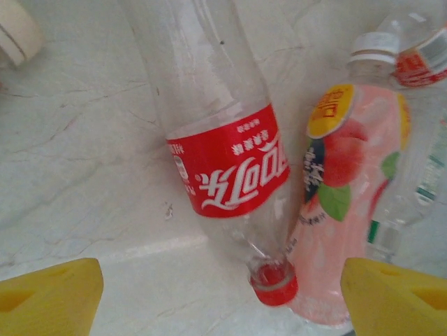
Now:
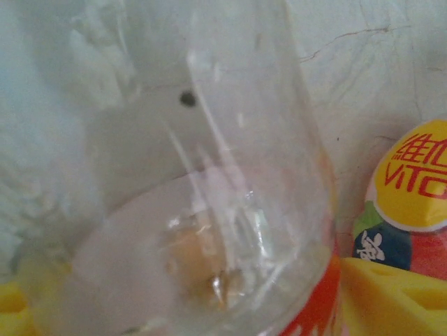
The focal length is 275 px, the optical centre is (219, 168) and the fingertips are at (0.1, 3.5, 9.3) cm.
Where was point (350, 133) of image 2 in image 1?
[291, 101]
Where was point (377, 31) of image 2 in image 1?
[296, 48]
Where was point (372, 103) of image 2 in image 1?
[301, 85]
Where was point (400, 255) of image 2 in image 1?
[320, 151]
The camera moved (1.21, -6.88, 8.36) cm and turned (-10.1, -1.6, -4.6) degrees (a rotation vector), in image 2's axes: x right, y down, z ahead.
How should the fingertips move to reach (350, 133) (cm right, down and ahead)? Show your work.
Same point in image 1: (291, 101)
Lens distortion: small
With the camera's turn undone = (291, 101) rotated by (10.1, 1.6, 4.6) degrees = (311, 53)
Shift in y = 53 - 133 = -80 px
Pixels from centre = 53 - 168 = -115 px
Depth = (focal length * move down - pixels from centre * move ahead) / shift = (275 * (-6.88) - (-115) * 8.36) / (-80) = (-1892 - (-961.4)) / (-80) = -930.6 / (-80) = 11.6 cm
Right of the camera = (x - centre x) * depth / focal length = (350 - 219) * 11.6 / 275 = 5.5 cm
Down from the camera = (y - centre y) * depth / focal length = (133 - 168) * 11.6 / 275 = -1.5 cm
Offset = (right, down, depth) - fingertips = (5.5, -1.5, 11.6) - (0.1, 3.5, 9.3) = (5.4, -5.0, 2.3) cm
Between the fingers? no
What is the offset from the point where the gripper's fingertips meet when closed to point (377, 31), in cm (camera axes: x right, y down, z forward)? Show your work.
Same point in image 1: (296, 48)
Lens distortion: small
With the camera's turn undone = (296, 48) rotated by (10.1, 1.6, 4.6) degrees = (325, -9)
Shift in x = 325 - 377 = -52 px
Pixels from centre = 325 - 219 = 106 px
Depth = (focal length * move right - pixels from centre * move ahead) / shift = (275 * 1.21 - 106 * 8.36) / (-52) = (332.75 - 886.16) / (-52) = -553.41 / (-52) = 10.6 cm
Right of the camera ~ 6.2 cm
Down from the camera ~ -5.4 cm
Offset = (right, down, depth) - fingertips = (6.2, -5.4, 10.6) - (0.1, 3.5, 9.3) = (6.1, -8.9, 1.3) cm
Between the fingers? no
